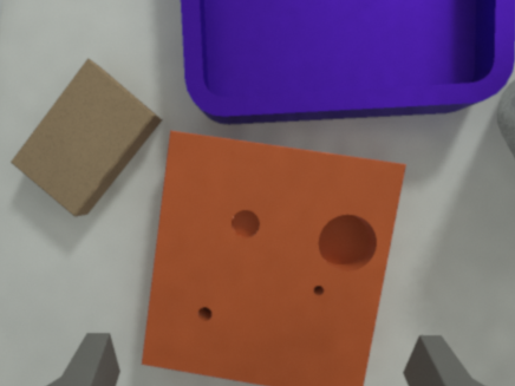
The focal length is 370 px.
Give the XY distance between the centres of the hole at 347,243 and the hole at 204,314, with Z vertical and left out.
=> 7.1 centimeters.
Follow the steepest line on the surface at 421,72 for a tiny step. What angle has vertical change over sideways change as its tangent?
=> 0 deg.
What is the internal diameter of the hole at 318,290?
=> 0.5 centimeters.
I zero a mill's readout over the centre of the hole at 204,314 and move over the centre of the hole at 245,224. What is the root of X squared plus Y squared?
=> 4.5 centimeters.
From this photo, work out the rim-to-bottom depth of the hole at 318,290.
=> 0.9 centimeters.
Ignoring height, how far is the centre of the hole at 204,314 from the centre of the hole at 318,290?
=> 5.2 centimeters.
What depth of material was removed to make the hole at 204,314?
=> 1.2 centimeters.
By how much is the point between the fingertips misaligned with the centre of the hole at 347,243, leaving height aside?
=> 4.7 centimeters.
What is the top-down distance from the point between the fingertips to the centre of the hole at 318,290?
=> 2.6 centimeters.
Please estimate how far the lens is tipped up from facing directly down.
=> 2 deg.
